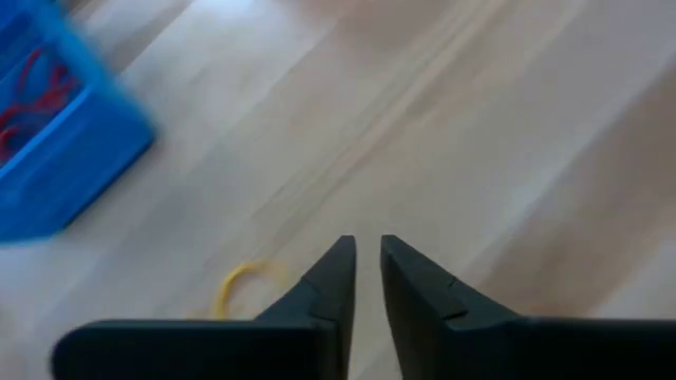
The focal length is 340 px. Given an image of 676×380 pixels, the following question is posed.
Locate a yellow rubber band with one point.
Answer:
(240, 285)

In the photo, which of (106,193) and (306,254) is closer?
(306,254)

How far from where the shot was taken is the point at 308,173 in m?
0.171

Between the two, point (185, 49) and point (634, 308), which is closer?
point (634, 308)

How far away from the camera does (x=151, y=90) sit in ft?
0.667

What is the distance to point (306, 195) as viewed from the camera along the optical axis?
0.553ft

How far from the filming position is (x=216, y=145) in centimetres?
18.5

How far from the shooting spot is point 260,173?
0.578 ft

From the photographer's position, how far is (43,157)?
0.490ft

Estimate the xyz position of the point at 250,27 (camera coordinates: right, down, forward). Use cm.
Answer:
(-5.2, -9.6, 19.9)

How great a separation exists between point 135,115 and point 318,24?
0.359 ft

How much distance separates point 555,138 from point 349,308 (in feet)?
0.442

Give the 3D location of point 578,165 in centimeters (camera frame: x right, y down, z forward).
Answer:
(10.3, -1.2, 14.6)

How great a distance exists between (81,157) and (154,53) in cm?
8.3

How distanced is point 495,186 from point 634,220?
54 millimetres

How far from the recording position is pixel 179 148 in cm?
19.0

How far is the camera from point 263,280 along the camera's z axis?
163 mm
